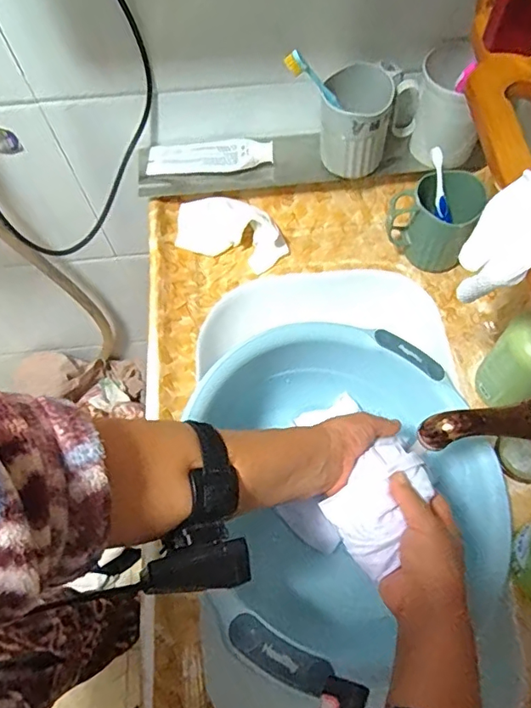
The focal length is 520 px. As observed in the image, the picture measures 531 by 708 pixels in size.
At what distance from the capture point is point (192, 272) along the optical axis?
0.724 m

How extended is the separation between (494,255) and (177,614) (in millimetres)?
445

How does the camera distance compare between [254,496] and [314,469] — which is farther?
[314,469]

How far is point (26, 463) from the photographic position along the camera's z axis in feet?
0.812

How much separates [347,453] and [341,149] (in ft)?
1.318

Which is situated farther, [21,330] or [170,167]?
[21,330]

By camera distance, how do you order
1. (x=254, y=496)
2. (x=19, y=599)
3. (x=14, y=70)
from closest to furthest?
(x=19, y=599) → (x=254, y=496) → (x=14, y=70)

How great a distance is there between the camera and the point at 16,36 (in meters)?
0.631

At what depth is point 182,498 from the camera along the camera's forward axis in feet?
1.088

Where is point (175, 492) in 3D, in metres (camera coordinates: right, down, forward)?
(-0.057, 0.089, 0.328)

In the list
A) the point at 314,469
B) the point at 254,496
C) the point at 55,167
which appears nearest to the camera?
the point at 254,496

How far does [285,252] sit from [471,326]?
0.272 meters

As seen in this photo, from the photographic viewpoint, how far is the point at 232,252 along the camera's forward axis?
73.4 centimetres

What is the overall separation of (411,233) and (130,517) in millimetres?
523

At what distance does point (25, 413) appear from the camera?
0.880 ft

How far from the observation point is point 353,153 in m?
0.643

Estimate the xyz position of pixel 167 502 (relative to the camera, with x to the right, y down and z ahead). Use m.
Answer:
(-0.061, 0.094, 0.325)

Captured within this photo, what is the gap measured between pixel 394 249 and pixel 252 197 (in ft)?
0.698

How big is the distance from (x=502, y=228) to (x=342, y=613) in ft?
1.451

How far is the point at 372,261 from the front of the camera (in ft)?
2.367

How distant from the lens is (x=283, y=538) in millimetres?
597

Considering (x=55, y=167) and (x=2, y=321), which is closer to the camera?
(x=55, y=167)

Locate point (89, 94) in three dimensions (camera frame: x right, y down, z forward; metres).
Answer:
(-0.224, -0.331, 0.685)
